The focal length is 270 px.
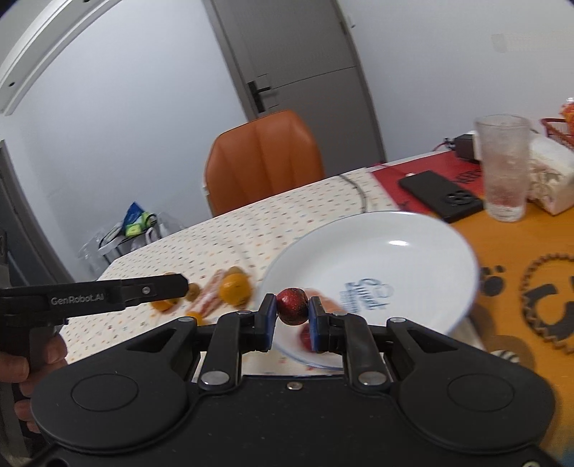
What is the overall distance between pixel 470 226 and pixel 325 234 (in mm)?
192

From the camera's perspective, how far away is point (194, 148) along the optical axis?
182.4 cm

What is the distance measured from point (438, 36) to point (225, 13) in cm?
148.3

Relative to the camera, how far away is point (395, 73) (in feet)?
3.768

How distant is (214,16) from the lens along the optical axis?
4.386ft

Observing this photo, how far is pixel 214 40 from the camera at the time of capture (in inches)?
56.79

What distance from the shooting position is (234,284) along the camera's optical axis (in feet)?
0.978

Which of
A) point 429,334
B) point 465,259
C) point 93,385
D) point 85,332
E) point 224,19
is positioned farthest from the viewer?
point 224,19

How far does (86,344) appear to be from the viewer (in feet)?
1.089

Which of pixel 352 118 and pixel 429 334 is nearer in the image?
pixel 429 334

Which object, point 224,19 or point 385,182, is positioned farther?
point 224,19

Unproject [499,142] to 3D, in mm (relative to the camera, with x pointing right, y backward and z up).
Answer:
(231, -222, 106)

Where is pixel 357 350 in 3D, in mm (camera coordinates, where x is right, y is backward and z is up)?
(18, -71, -33)

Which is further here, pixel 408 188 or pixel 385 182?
pixel 385 182

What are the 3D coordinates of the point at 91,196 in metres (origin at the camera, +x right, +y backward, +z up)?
(-1.857, -1.903, 0.371)

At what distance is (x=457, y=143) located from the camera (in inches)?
17.31

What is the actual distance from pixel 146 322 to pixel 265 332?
336 mm

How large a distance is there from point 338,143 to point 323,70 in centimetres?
55.9

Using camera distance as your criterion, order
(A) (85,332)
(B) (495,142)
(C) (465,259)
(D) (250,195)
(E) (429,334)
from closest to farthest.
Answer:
(E) (429,334) < (C) (465,259) < (B) (495,142) < (A) (85,332) < (D) (250,195)

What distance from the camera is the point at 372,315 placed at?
0.230 m

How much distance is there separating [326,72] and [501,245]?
1787 millimetres

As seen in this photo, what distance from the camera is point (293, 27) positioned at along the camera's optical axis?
56.25 inches

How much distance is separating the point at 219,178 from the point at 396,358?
104.5cm
